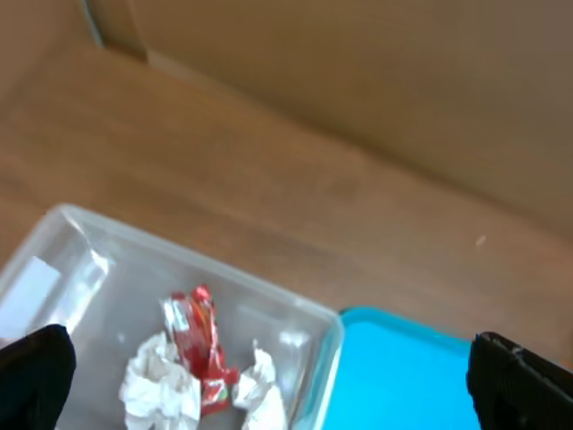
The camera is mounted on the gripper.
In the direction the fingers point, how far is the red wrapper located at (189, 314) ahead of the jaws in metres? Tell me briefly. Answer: Approx. 0.278 m.
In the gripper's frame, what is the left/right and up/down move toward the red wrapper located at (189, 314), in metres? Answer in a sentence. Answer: It's 0.089 m left and 0.234 m down.
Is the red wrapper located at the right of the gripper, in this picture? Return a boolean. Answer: false
